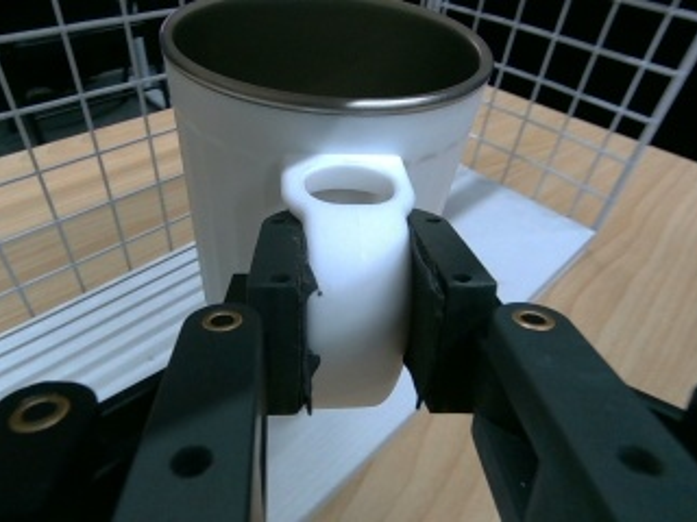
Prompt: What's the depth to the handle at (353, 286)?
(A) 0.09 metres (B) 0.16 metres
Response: (A)

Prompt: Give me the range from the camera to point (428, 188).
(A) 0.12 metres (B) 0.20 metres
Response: (A)

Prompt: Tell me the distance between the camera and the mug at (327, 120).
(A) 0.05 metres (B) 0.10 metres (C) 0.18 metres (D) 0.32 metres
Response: (B)

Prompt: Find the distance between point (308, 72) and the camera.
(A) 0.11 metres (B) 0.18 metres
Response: (B)

